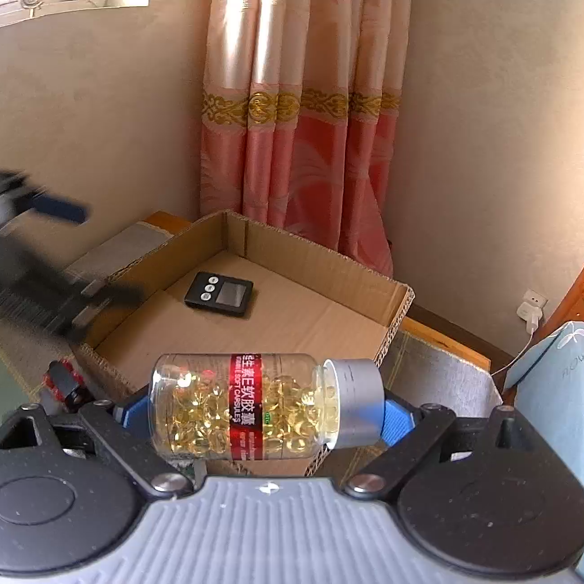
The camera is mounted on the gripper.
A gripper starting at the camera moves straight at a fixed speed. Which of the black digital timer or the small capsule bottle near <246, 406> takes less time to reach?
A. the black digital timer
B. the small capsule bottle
B
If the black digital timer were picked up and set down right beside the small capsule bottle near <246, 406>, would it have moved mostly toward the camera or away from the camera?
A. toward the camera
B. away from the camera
A
